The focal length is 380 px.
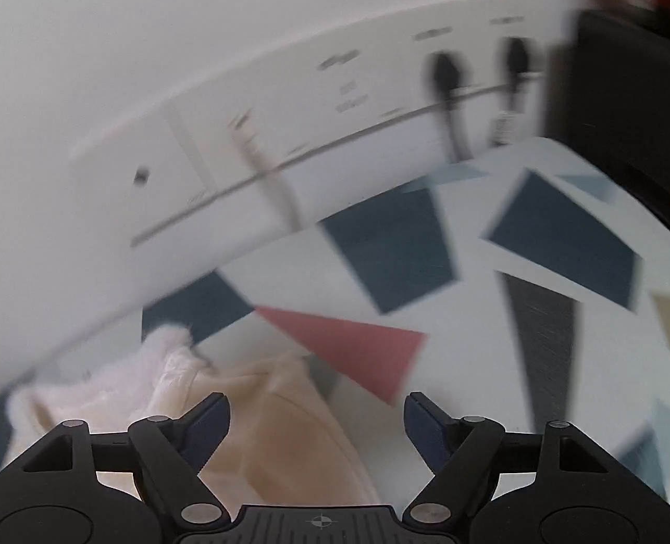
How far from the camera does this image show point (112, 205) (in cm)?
26.4

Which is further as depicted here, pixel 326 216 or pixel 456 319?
pixel 326 216

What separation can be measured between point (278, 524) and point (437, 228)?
271mm

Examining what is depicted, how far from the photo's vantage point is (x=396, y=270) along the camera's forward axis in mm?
280

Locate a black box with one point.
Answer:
(648, 116)

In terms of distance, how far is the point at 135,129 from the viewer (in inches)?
9.38

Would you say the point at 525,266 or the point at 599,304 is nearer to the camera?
the point at 599,304

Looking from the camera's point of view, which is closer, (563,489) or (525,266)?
(563,489)

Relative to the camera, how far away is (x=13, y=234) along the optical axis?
240 millimetres

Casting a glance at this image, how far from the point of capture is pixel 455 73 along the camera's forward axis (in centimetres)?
29.2

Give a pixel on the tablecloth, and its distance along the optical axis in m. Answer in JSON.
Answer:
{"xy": [559, 252], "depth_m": 0.254}

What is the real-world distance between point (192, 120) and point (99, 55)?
3.39 inches

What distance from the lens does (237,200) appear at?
304mm

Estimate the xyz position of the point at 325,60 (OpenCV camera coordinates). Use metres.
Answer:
(-0.005, -0.157, 0.258)

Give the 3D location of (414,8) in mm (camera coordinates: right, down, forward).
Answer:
(64, -206, 250)

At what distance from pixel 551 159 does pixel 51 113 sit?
1.376 ft

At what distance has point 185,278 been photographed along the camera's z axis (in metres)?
0.327

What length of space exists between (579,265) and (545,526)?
246 mm

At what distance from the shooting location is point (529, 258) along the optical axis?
257 mm

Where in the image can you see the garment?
(261,413)
